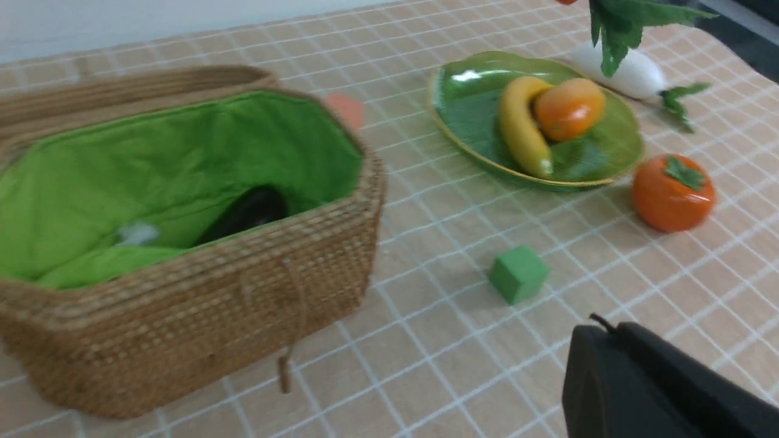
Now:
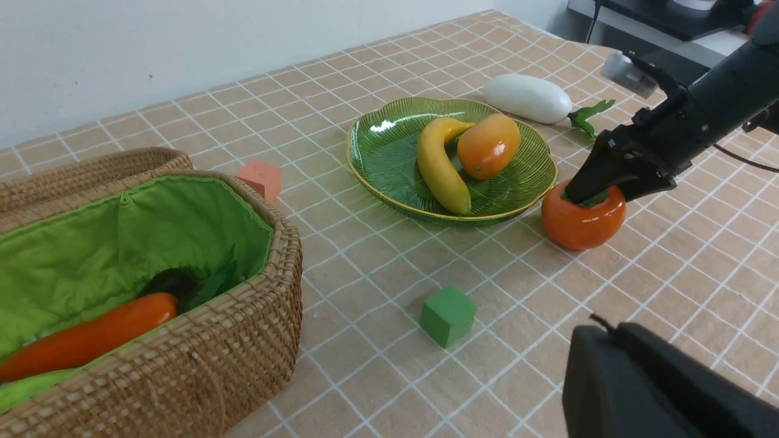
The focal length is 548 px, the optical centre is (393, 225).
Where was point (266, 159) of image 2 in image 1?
[347, 95]
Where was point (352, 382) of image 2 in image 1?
[418, 319]
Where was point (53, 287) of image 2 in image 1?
[148, 179]
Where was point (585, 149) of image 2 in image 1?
[674, 132]
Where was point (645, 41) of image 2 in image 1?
[746, 29]
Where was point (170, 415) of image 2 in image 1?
[253, 313]
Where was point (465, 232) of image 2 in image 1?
[542, 196]
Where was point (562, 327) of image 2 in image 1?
[633, 308]
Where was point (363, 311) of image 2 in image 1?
[432, 255]
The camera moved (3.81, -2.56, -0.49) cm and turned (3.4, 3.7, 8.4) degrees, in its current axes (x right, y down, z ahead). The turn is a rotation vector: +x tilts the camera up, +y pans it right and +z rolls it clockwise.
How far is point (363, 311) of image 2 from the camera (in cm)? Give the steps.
In image 1: (432, 255)
Lens distortion: small
Without the rotation = (432, 255) rotated by (-3.4, -3.7, -8.4) degrees = (403, 284)
Shift in x = 403 - 363 = 40 px
Pixels from centre = 403 - 393 = 10 px
Depth = (focal length · move right - pixels from centre · move ahead) / shift = (548 · 3.81 - 10 · (-0.49)) / 40 = (2087.88 - (-4.9)) / 40 = 2092.78 / 40 = 52.3 cm
